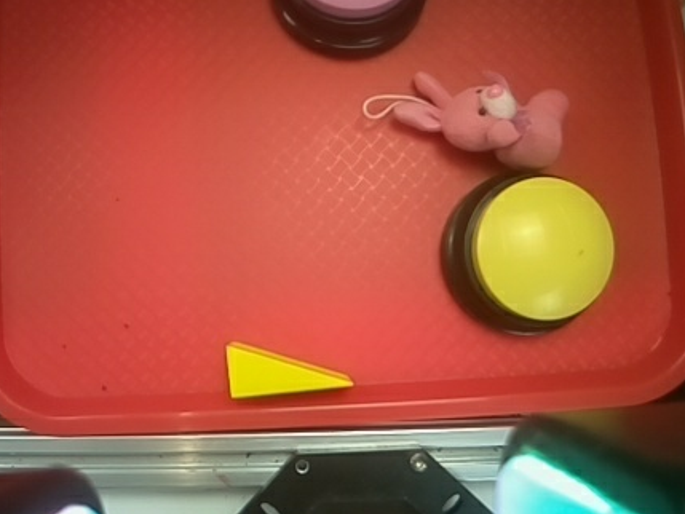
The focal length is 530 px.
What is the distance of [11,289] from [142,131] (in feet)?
0.42

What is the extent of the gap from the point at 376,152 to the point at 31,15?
0.794 ft

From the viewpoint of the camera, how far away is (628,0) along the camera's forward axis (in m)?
0.36

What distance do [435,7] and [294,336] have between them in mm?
226

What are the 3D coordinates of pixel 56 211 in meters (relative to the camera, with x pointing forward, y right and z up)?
(0.316, -0.176, 0.029)

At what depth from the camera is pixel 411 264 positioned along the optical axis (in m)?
0.33

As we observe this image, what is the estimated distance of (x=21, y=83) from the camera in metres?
0.33

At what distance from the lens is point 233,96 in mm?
335

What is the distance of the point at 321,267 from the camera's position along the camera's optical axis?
32.1 centimetres

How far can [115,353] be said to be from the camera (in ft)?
1.00

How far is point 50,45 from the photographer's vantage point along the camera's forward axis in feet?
1.09

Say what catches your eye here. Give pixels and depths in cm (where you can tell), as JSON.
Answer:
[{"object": "red tray", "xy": [114, 238], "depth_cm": 31.6}, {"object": "pink plush toy", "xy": [492, 114]}]

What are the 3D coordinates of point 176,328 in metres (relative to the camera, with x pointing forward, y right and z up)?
(0.310, -0.100, -0.042)

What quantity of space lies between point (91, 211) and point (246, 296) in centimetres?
11.0

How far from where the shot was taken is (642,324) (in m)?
0.33
